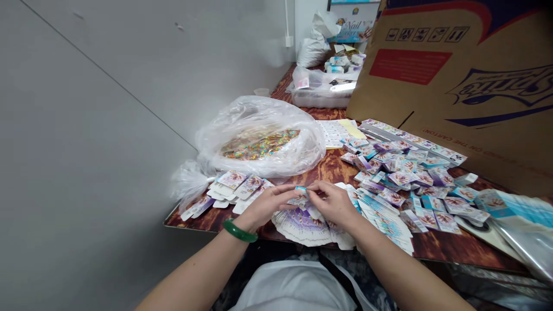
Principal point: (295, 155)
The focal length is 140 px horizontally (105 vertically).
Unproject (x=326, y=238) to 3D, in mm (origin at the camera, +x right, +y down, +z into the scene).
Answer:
(68, 241, 298)

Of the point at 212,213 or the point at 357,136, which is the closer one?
the point at 212,213

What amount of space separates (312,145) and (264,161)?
0.174 meters

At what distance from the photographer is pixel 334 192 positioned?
0.808 ft

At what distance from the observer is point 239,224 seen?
22.9 cm

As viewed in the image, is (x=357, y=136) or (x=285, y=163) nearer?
(x=285, y=163)

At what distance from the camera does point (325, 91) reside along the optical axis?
0.731 m

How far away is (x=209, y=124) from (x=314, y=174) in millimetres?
387

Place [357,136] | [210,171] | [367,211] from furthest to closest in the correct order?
[357,136]
[210,171]
[367,211]

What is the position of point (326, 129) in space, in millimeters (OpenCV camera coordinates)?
(147, -160, 626)

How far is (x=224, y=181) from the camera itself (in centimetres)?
35.8

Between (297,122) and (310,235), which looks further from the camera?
(297,122)

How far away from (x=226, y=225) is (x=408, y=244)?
388 millimetres

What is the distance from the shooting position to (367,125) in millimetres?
598

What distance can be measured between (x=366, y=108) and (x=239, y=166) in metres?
0.619

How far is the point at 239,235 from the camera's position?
0.224m

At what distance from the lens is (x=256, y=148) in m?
0.520

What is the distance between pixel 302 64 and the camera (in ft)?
5.025

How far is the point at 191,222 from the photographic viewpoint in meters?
0.357

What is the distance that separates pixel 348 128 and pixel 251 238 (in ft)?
2.049

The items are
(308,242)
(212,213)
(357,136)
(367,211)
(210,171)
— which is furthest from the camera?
(357,136)

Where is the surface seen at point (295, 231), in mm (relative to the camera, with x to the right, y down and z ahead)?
(2, 226, 306)

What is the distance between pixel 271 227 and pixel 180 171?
309 mm
